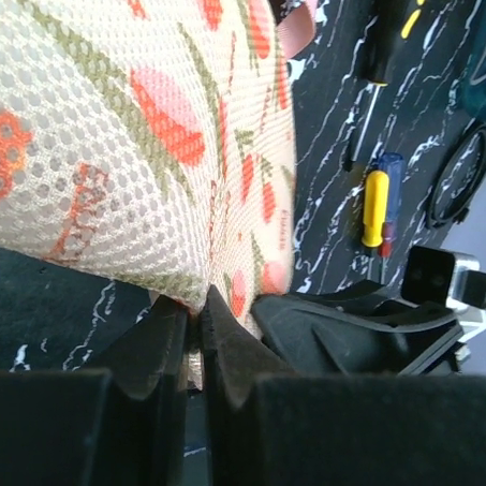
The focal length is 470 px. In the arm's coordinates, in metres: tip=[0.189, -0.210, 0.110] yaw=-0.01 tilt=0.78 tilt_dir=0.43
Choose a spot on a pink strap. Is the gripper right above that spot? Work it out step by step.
Pink strap: pixel (295, 30)
Going straight down, the gripper lands at: (52, 188)
Error right in the picture: about 0.151 m
Error up in the picture: about 0.053 m
Picture right, in the arm's axes = (cos(yaw), sin(yaw)) = (cos(-0.01), sin(-0.01)) = (1.000, -0.010)
Picture up, in the arm's axes = (-sin(yaw), cos(yaw)) = (0.010, 1.000)
Move = error right * picture right + error up * picture up = 0.151 * (1.000, -0.010) + 0.053 * (0.010, 1.000) = (0.152, 0.051) m
New position = tip + move = (0.189, -0.210) + (0.152, 0.051) = (0.341, -0.159) m
Length of the move = sqrt(0.152^2 + 0.051^2) = 0.160 m
Lined up (within 0.02 m)? 0.160 >= 0.02, so no
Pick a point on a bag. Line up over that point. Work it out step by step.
Bag: pixel (49, 113)
Going straight down, the gripper lands at: (52, 188)
Error right in the picture: about -0.035 m
Error up in the picture: about 0.064 m
Picture right, in the arm's axes = (cos(yaw), sin(yaw)) = (cos(-0.01), sin(-0.01)) = (1.000, -0.010)
Picture up, in the arm's axes = (-sin(yaw), cos(yaw)) = (0.010, 1.000)
Move = error right * picture right + error up * picture up = -0.035 * (1.000, -0.010) + 0.064 * (0.010, 1.000) = (-0.034, 0.064) m
New position = tip + move = (0.189, -0.210) + (-0.034, 0.064) = (0.155, -0.146) m
Length of the move = sqrt((-0.034)^2 + 0.064^2) = 0.072 m
Lined up to begin with (within 0.02 m)? 0.072 >= 0.02, so no
